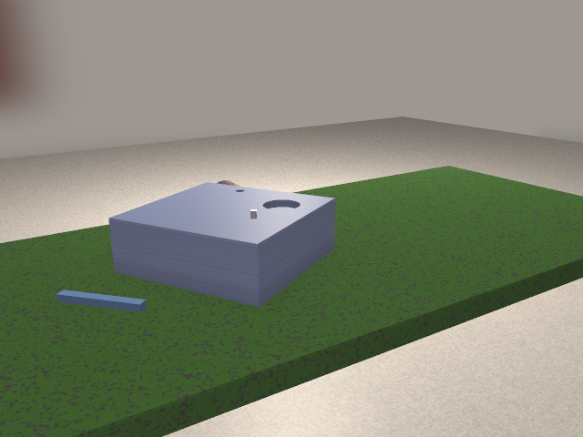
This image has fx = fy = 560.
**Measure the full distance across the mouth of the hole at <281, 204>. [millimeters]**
51

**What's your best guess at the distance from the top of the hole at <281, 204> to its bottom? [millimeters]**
11

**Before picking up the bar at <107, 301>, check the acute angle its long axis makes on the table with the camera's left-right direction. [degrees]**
16

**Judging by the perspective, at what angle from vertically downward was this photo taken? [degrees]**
72

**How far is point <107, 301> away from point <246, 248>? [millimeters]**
169

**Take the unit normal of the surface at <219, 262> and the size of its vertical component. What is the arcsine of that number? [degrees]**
0

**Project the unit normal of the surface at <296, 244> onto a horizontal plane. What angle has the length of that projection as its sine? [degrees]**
90

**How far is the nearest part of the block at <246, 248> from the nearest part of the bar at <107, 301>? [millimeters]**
57

